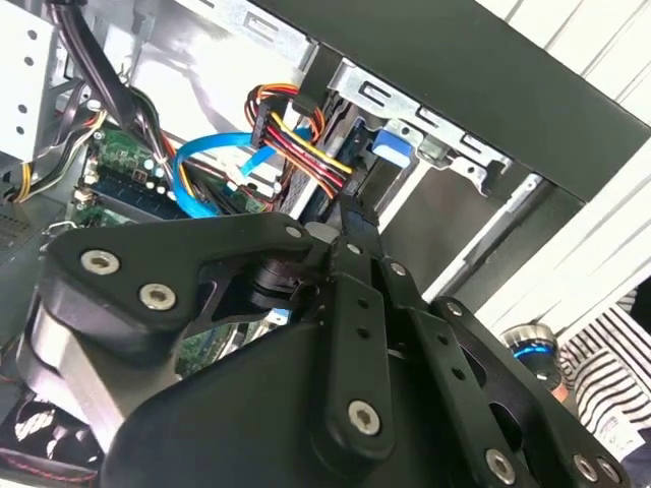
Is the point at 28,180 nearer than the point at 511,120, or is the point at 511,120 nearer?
the point at 511,120

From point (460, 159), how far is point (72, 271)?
155 millimetres

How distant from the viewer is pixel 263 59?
0.988 ft

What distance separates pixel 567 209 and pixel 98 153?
327 mm

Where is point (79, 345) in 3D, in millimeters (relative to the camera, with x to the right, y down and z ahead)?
(-40, 17, 65)

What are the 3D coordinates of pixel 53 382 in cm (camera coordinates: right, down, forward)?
(-5.0, 2.6, 7.3)

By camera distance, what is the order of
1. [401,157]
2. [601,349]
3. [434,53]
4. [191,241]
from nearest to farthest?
[191,241]
[434,53]
[401,157]
[601,349]

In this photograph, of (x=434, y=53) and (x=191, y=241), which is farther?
(x=434, y=53)

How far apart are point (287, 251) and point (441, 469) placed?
0.060 meters

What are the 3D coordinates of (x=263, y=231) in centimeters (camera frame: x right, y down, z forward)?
(-1.6, -0.3, 10.5)

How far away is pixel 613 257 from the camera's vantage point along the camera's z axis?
1.314 ft

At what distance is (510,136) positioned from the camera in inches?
6.09

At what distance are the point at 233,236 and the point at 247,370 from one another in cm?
3.7

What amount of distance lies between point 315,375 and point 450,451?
0.027 m

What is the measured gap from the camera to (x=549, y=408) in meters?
0.091

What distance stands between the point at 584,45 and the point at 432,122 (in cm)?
23.5

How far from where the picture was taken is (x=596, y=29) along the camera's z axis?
0.296 meters

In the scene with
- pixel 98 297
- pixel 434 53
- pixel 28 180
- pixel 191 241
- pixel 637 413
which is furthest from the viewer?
pixel 637 413

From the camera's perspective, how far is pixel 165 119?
12.86 inches

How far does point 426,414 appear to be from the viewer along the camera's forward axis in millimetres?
79

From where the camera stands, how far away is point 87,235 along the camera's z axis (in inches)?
2.94

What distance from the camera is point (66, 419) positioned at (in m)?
0.346

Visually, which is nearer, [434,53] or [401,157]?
[434,53]
